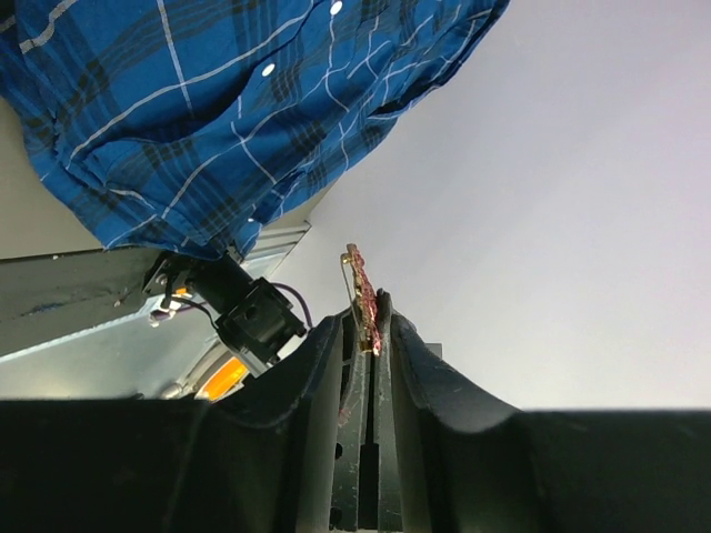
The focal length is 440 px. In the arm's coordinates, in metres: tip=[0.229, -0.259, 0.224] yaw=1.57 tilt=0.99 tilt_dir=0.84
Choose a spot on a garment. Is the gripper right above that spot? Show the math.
Garment: at (183, 121)
Where the gripper would land: (22, 20)
Offset right in the picture ~ 0.019 m
Offset up in the picture ~ -0.153 m
Picture right, in the arm's axes = (cos(yaw), sin(yaw)) = (cos(1.57), sin(1.57)) = (0.001, 1.000)
Picture up, in the arm's axes = (-sin(yaw), cos(yaw)) = (-1.000, 0.001)
Move = offset right * picture right + offset up * picture up = 0.019 * (0.001, 1.000) + (-0.153) * (-1.000, 0.001) = (0.153, 0.019) m
Target = tip + move = (0.229, -0.259) + (0.153, 0.019) = (0.382, -0.240) m
Length of the move = sqrt(0.153**2 + 0.019**2) = 0.154 m
Lined up (within 0.02 m)? 0.154 >= 0.02, so no
